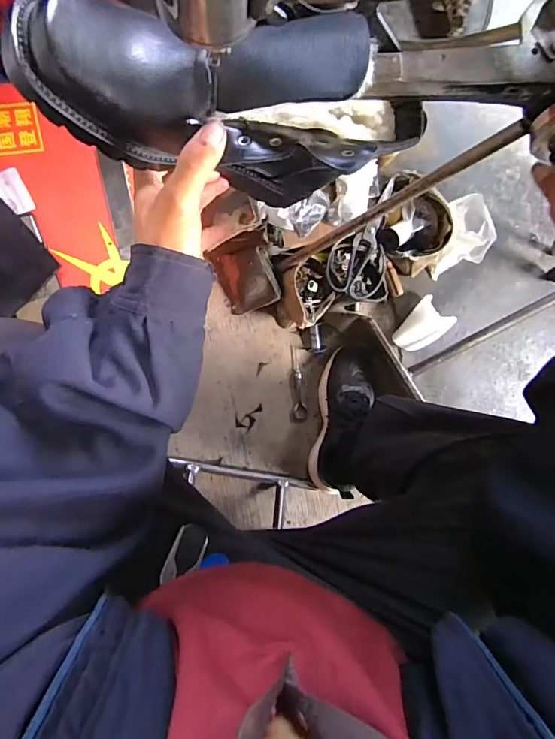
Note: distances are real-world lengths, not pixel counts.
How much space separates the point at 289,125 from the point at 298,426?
21.83 inches

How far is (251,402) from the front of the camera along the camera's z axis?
78.6 cm

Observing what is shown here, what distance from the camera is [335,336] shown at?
2.624 feet

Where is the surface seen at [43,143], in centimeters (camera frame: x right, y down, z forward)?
(-31.1, -30.2, 58.6)

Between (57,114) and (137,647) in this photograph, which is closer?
(137,647)

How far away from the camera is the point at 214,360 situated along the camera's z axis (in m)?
0.766

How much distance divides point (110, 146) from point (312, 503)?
2.148 ft

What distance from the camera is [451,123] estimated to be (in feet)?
2.495

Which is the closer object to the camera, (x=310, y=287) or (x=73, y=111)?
(x=73, y=111)

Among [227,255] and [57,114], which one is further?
[227,255]

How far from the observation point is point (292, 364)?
2.606 feet

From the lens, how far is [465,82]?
0.341m

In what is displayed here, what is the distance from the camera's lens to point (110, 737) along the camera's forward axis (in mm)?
194

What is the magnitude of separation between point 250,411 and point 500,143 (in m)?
0.535

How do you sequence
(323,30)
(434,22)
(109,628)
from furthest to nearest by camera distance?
1. (434,22)
2. (323,30)
3. (109,628)

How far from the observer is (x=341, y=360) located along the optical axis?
0.772 metres

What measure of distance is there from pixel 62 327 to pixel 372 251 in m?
0.551

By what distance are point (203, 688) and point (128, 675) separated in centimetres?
4.3

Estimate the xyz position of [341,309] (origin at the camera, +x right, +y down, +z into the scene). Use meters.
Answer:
(0.116, -0.109, 0.801)

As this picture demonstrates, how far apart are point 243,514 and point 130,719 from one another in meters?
0.590

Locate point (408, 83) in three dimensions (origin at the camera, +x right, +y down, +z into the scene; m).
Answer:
(0.100, -0.219, 0.336)

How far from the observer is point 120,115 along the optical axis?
31.5 centimetres

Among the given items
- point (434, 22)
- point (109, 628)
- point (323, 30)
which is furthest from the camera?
point (434, 22)
